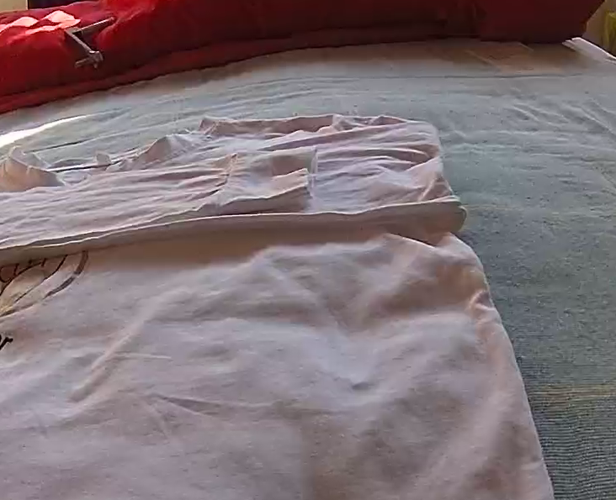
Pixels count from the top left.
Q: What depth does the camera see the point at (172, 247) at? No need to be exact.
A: 321 millimetres.
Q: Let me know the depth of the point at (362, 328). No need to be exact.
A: Close to 252 millimetres.
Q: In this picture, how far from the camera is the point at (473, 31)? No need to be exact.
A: I'd say 848 millimetres.
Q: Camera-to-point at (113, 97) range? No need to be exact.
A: 738 millimetres.
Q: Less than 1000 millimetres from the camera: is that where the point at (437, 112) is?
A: Yes.
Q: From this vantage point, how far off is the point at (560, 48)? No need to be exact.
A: Looks like 831 millimetres.
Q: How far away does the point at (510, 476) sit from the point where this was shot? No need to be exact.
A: 183 millimetres or so.
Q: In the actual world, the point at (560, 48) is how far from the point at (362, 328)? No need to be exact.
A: 757 millimetres
